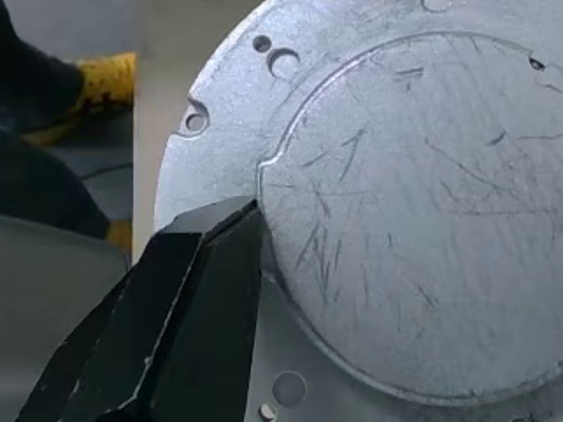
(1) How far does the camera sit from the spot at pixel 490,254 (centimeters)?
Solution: 9.5 cm
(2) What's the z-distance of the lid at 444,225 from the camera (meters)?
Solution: 0.096 m
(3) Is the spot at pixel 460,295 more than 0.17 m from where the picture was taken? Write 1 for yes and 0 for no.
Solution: 0
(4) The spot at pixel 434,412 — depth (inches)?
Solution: 3.8 in
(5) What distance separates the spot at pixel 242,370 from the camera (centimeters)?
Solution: 9.0 cm
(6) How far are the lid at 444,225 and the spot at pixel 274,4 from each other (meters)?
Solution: 0.044 m
